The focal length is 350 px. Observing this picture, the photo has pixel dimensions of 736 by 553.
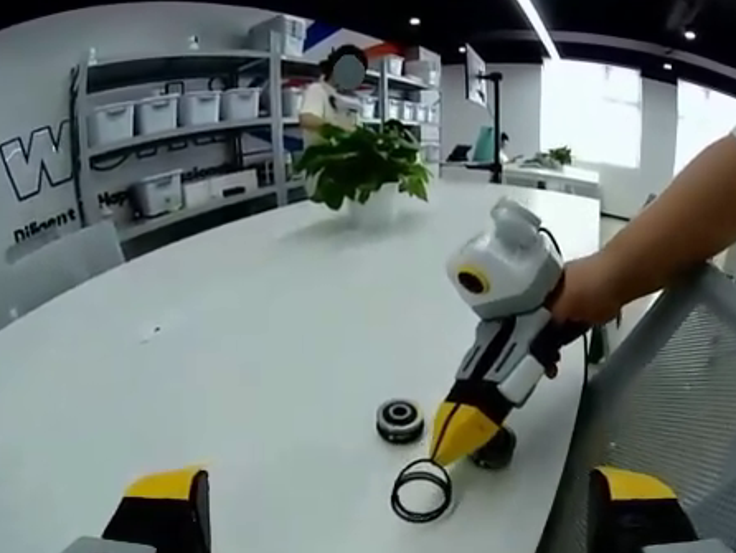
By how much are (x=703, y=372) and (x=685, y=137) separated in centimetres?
573.8

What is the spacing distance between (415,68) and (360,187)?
3.95m

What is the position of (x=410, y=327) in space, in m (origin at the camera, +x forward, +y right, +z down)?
(0.464, 0.056, 0.069)

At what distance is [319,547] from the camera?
19.0 centimetres

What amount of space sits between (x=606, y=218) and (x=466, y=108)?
9.224ft

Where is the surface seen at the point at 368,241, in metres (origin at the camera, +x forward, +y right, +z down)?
(0.853, 0.001, -0.085)

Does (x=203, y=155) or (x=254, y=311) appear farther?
(x=203, y=155)

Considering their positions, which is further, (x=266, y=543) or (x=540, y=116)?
(x=540, y=116)

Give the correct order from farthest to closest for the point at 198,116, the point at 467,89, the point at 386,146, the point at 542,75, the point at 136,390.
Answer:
the point at 542,75, the point at 198,116, the point at 467,89, the point at 386,146, the point at 136,390

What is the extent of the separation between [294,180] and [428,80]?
2496mm

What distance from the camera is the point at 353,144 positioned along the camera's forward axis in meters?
0.90

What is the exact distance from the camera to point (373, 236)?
2.909ft

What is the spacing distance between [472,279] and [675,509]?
21.1cm

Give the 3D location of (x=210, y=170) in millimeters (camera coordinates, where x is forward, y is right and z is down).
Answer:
(2711, -1370, -928)

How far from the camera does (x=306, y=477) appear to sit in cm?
25.1

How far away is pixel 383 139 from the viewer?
2.992 feet

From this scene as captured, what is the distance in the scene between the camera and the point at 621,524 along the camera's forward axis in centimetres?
5.4

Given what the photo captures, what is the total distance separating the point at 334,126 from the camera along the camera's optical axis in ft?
3.08

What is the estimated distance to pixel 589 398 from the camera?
0.31 m

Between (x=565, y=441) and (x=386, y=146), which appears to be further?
(x=386, y=146)

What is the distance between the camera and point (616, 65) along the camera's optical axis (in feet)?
11.61

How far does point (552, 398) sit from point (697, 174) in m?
0.27

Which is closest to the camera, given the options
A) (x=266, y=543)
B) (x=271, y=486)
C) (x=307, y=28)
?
(x=266, y=543)
